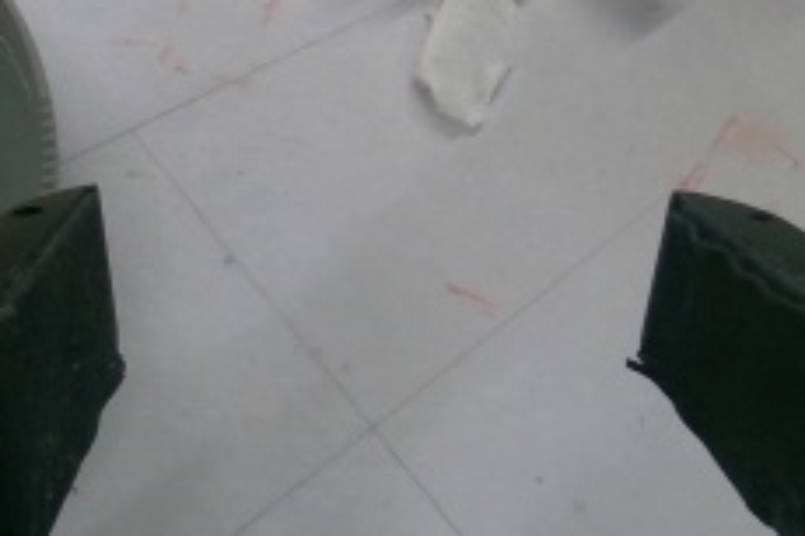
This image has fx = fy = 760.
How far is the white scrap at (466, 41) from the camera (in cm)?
21.6
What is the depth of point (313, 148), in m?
0.19
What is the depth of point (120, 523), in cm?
14.5
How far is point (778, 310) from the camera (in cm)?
8.2
